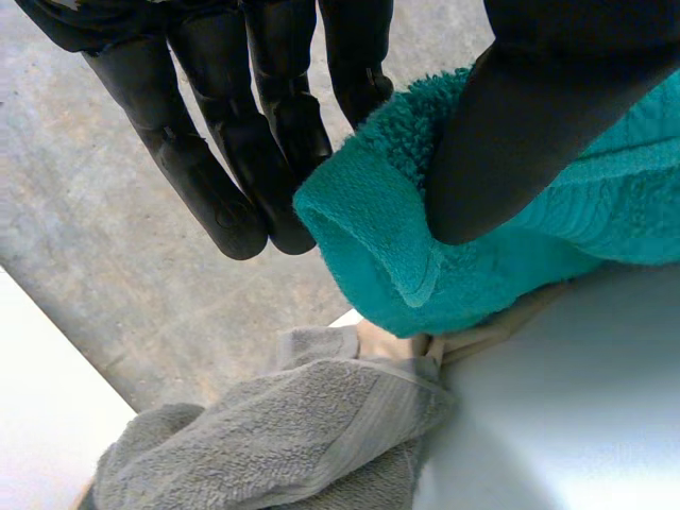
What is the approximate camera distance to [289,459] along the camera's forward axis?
22.2 centimetres

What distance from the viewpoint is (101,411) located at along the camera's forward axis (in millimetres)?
536

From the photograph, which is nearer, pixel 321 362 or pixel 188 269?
pixel 321 362

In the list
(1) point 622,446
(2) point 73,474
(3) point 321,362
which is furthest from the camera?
(2) point 73,474

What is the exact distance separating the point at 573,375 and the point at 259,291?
1.400 feet

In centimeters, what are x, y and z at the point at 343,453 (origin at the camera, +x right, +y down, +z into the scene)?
(0.2, 10.9, 23.2)

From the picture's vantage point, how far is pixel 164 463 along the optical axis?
0.228 meters

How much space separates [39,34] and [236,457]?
55.0cm

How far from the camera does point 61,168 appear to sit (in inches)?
20.32

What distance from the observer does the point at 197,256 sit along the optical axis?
56.6 centimetres

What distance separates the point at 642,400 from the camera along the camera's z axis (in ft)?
0.693

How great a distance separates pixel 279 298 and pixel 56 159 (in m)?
0.332

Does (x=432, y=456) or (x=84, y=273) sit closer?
(x=432, y=456)

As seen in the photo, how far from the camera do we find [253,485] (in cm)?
20.8

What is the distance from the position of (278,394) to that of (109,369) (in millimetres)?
406

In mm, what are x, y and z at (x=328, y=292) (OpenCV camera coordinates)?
(-18, 50, 612)

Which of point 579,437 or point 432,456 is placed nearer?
point 579,437

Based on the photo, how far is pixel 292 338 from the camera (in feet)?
1.360

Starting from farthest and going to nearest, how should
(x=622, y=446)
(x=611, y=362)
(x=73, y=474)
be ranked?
(x=73, y=474) > (x=611, y=362) > (x=622, y=446)

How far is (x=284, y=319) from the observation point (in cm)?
60.5

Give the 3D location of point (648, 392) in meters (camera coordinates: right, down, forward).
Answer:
(0.158, 0.069, 0.212)

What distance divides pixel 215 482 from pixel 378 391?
0.371 feet
